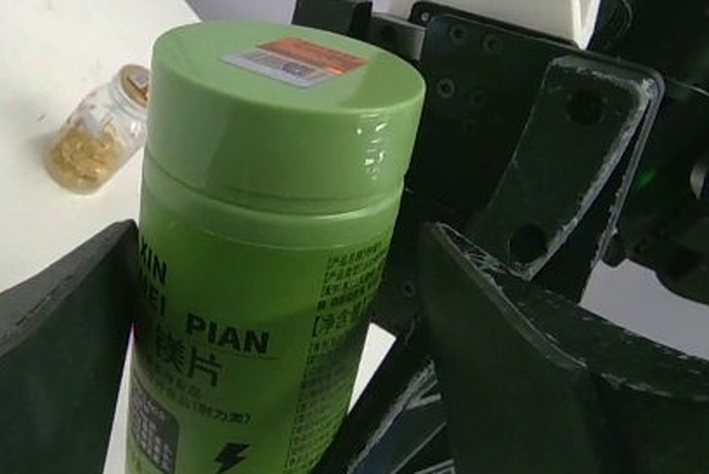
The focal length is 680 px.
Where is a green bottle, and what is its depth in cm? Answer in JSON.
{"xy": [279, 124], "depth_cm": 9.9}
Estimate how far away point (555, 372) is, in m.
0.075
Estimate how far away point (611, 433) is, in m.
0.062
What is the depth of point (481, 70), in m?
0.176
